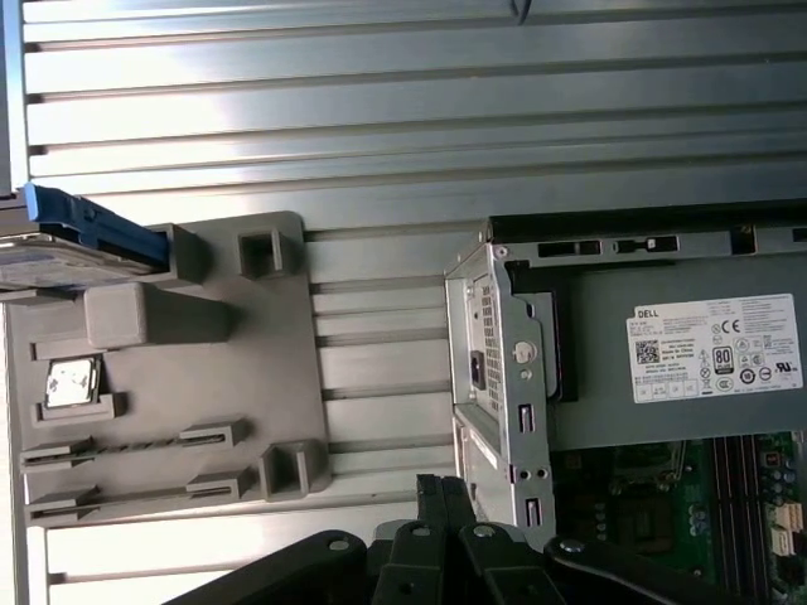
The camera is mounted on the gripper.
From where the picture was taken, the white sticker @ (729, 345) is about 8.6 inches away.
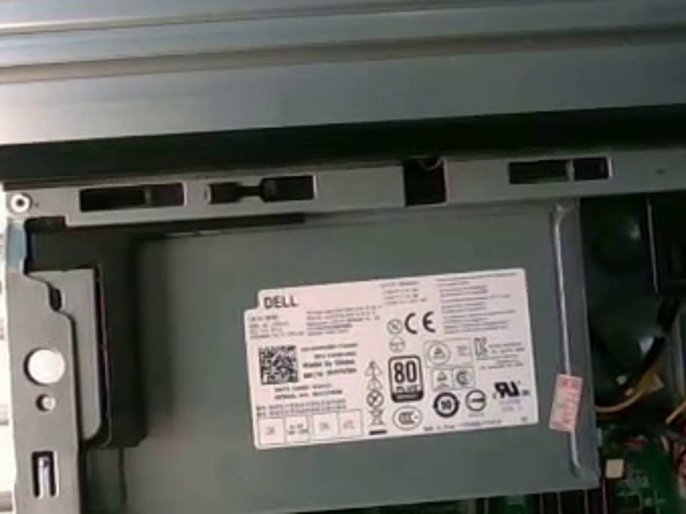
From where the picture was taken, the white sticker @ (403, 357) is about 8.5 inches away.
